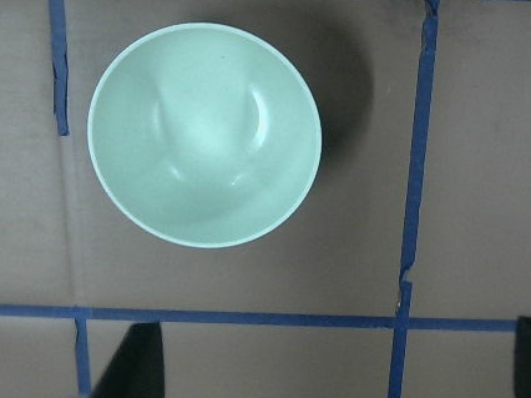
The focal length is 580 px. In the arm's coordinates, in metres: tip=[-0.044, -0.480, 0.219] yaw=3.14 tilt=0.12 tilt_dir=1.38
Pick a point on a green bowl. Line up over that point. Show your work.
Green bowl: pixel (206, 124)
Going straight down, the gripper lands at: (321, 161)
Gap right in the image ~ -0.075 m
Gap up in the image ~ 0.012 m
Image right, in the arm's axes = (cos(yaw), sin(yaw)) = (cos(3.14), sin(3.14)) = (-1.000, 0.002)
Image up, in the arm's axes = (-sin(yaw), cos(yaw)) = (-0.002, -1.000)
Move = gap right * image right + gap up * image up = -0.075 * (-1.000, 0.002) + 0.012 * (-0.002, -1.000) = (0.075, -0.012) m
New position = tip + move = (-0.044, -0.480) + (0.075, -0.012) = (0.031, -0.492) m
Distance to move = sqrt(0.075**2 + (-0.012)**2) = 0.076 m
Lined up already (within 0.02 m)? 0.076 >= 0.02, so no
